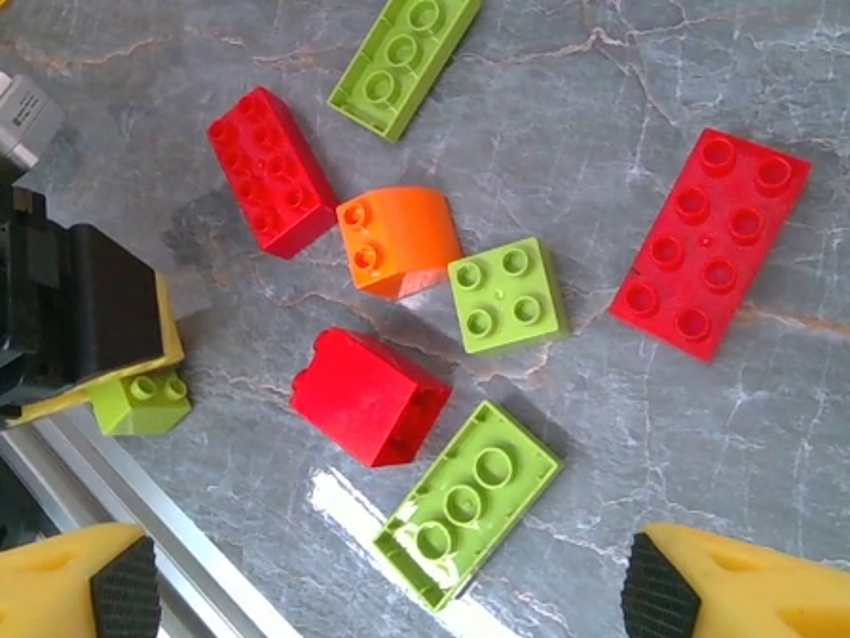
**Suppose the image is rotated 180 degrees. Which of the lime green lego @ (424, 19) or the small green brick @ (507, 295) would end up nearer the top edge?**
the small green brick

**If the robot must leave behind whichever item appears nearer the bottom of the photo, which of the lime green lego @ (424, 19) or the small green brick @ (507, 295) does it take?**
the lime green lego

